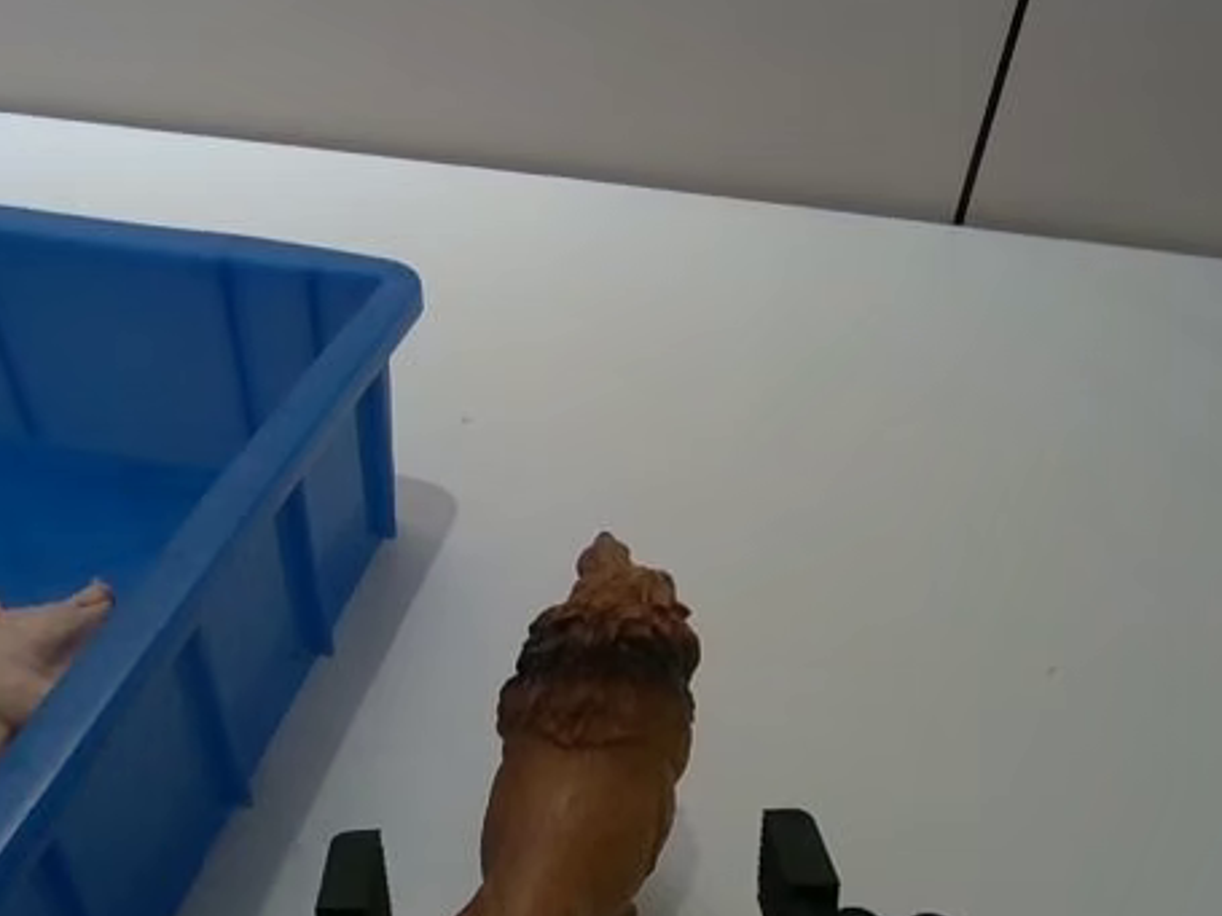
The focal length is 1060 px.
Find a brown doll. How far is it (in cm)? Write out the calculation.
Pixel: (573, 745)
Opposite edges: (489, 800), (667, 841)
Span in the image = sqrt((667 - 489)**2 + (841 - 800)**2) = 183 px
Actual span ~ 3.0 cm
Depth = focal length * actual span / span in the image = 1060 * 3.0 / 183 = 17.4 cm
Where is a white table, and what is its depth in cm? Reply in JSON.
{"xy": [1083, 476], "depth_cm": 33.3}
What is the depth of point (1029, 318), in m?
0.409
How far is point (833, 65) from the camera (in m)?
0.452
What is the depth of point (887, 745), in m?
0.248
